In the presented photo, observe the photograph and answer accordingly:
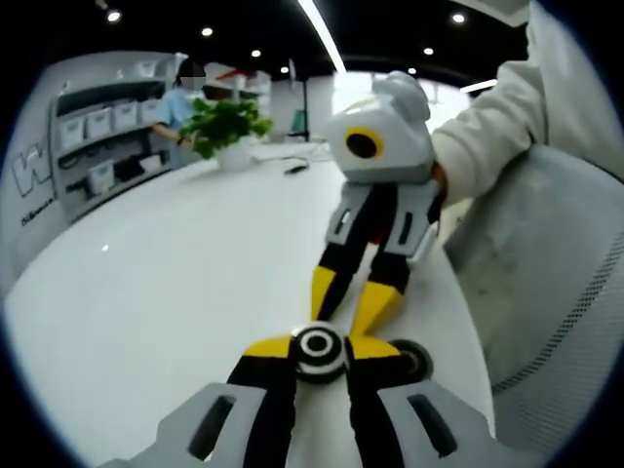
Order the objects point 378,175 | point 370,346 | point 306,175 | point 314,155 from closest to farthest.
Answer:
point 370,346 → point 378,175 → point 306,175 → point 314,155

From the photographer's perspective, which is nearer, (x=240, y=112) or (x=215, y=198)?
(x=215, y=198)

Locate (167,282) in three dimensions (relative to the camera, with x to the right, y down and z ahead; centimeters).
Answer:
(-17.1, 4.9, 18.9)

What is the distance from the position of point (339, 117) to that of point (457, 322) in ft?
0.636

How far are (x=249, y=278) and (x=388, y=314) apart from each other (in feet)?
0.458

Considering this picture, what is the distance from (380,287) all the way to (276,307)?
92 millimetres

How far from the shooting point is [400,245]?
0.133 metres

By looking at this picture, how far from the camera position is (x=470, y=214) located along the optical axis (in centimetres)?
22.9

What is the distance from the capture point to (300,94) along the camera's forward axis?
389.9 cm

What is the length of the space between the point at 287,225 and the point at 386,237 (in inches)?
7.39

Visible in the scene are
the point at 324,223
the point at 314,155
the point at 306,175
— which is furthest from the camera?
the point at 314,155

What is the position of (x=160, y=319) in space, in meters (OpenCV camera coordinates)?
(-0.148, 0.076, 0.144)

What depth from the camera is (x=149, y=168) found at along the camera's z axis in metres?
1.710

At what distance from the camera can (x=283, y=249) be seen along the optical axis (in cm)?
25.0

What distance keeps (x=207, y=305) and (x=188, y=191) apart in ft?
1.598

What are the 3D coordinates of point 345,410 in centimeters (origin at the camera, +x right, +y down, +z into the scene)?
(1.7, 10.4, 9.3)

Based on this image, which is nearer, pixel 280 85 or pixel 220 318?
pixel 220 318

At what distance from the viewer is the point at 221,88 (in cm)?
229.2

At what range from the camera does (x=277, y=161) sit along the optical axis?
0.829m

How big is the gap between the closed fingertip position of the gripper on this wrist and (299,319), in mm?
48

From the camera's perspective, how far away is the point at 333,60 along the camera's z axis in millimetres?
3134

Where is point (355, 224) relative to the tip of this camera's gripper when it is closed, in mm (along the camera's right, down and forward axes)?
(27, -70, 50)

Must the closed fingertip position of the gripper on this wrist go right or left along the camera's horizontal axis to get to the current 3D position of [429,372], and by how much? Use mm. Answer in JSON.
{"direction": "right", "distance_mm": 66}

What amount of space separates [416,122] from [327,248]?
0.121 meters

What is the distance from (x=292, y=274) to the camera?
209 mm

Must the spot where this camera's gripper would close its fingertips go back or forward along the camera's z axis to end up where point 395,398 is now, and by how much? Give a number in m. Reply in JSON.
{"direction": "back", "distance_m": 0.066}

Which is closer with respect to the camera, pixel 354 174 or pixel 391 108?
pixel 391 108
